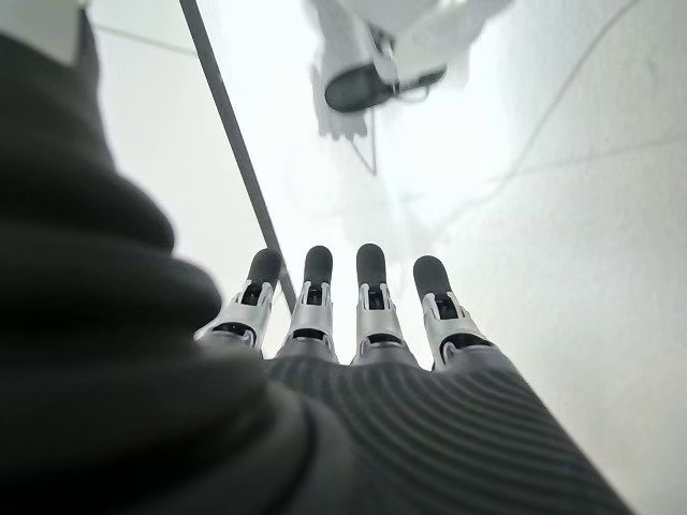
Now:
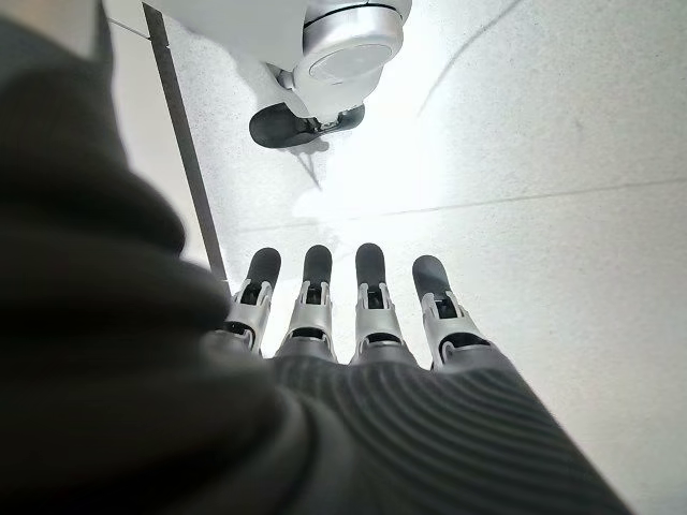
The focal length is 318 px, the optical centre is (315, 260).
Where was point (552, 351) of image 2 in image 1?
[638, 325]
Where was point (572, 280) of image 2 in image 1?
[659, 244]
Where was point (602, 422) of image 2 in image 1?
out of view
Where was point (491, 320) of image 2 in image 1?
[564, 294]
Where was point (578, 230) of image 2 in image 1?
[661, 187]
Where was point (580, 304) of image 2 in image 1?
[669, 270]
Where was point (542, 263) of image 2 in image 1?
[621, 227]
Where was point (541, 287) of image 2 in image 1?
[621, 254]
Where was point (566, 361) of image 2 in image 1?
[655, 335]
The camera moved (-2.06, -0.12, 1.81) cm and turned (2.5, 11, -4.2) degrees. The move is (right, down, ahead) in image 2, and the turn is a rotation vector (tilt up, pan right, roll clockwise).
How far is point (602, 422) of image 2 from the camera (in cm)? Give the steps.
In image 1: out of view, so can't triangulate
Depth ≈ 65.6 cm
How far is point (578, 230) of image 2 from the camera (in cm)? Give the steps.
In image 1: (661, 187)
Lens distortion: too large to triangulate
Depth ≈ 52.8 cm
